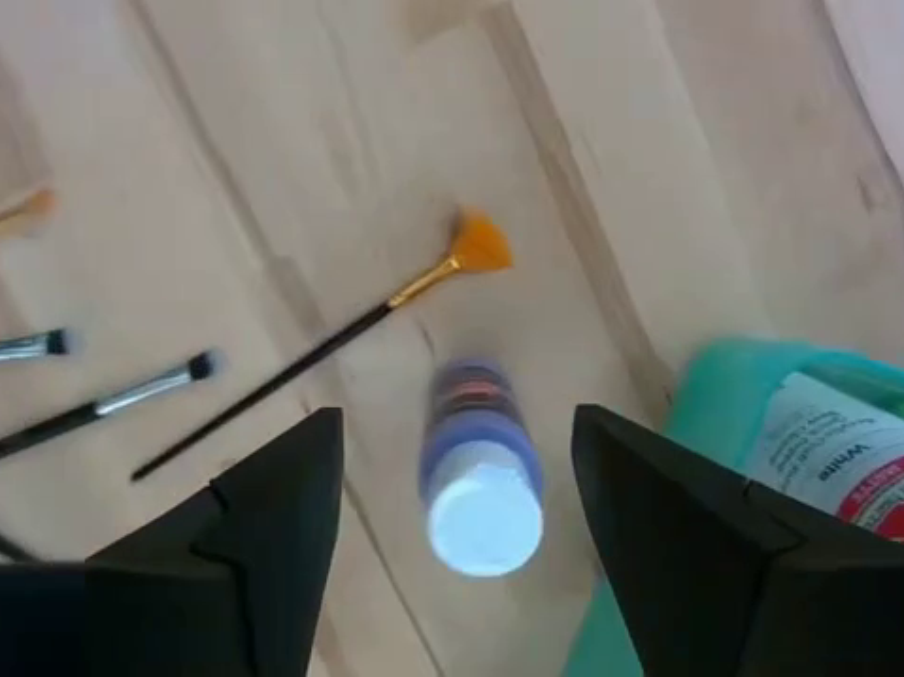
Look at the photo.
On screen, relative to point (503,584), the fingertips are higher.
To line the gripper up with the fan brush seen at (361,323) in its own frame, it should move 1.2 inches to the left and 0.9 inches down.
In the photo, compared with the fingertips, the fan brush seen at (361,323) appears higher.
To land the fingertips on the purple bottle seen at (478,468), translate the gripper 0.1 inches to the right, 0.9 inches down and 1.0 inches forward.
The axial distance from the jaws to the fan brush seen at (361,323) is 4.8 inches.
